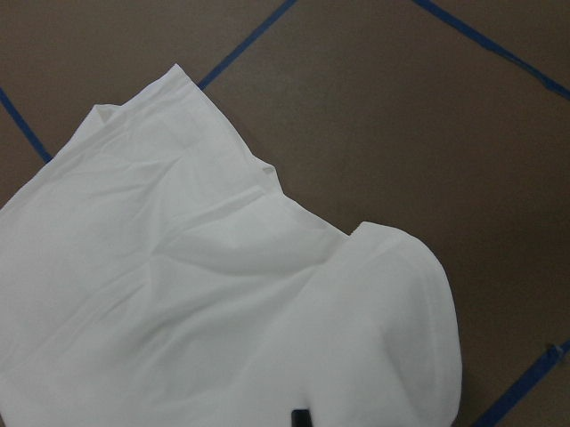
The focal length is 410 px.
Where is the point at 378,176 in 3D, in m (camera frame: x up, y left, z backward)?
(0.032, -0.083, -0.366)

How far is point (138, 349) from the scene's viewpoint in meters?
0.369

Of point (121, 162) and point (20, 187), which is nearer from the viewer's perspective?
point (121, 162)

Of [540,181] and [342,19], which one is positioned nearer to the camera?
[540,181]

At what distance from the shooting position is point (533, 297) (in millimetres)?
311

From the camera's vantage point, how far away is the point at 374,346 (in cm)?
26.6

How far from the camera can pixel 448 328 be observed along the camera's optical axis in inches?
11.29

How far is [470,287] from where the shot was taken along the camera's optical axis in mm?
323

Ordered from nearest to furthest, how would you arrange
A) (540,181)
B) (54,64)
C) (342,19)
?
1. (540,181)
2. (342,19)
3. (54,64)

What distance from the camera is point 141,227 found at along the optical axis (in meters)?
0.398

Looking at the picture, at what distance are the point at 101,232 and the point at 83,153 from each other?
0.099 meters

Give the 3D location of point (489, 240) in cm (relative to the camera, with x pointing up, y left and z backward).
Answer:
(-2.3, -16.3, -32.9)

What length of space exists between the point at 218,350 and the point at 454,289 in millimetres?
201

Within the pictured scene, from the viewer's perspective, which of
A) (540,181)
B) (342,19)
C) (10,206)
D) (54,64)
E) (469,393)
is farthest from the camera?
(54,64)

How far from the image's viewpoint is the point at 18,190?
18.22 inches

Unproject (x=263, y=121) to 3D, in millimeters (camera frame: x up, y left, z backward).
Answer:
(90, 23, -409)

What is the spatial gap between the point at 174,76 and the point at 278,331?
29.5 centimetres

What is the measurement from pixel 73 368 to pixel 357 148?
333 millimetres

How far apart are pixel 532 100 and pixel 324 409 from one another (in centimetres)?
30.4

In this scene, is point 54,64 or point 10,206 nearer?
point 10,206

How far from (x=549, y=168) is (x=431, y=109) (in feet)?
0.354

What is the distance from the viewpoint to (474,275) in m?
0.325

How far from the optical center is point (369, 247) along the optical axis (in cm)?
30.9
